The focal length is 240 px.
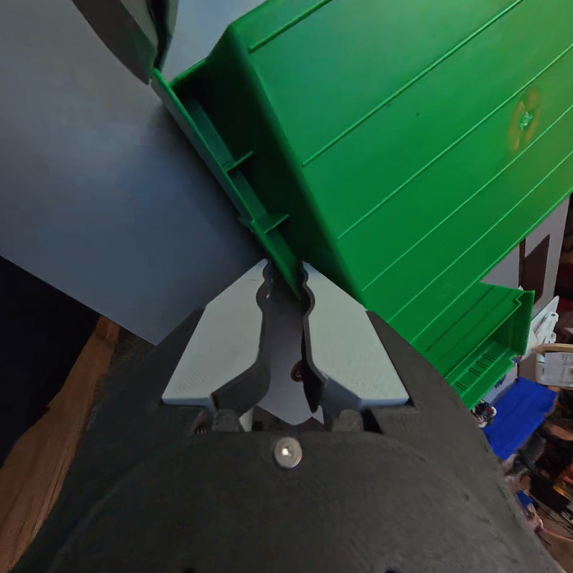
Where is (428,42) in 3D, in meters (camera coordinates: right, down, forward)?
(0.063, -0.108, 0.106)

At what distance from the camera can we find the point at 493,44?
0.12 meters

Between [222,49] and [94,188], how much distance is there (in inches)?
4.32

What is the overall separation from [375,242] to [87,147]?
169 mm

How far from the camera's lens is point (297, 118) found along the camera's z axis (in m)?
0.10

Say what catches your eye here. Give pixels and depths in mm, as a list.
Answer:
- pale blue-grey counter (108, 186): 146 mm
- large green ribbed plastic bin (403, 139): 117 mm

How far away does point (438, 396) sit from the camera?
2.55 inches

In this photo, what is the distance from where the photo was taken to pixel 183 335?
0.08 metres

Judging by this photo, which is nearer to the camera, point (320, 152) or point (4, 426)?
point (320, 152)

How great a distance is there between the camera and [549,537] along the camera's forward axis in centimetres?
319.2

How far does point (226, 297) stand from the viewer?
3.99 inches

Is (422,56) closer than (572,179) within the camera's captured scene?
Yes

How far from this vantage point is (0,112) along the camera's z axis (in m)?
0.12

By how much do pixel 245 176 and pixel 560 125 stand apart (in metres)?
0.21

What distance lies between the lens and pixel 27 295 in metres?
0.21

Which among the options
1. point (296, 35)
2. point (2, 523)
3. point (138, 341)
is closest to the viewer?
point (296, 35)

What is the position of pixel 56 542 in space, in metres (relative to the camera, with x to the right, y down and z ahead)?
(-0.039, 0.044, 0.041)

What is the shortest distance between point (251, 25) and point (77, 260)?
0.512 feet
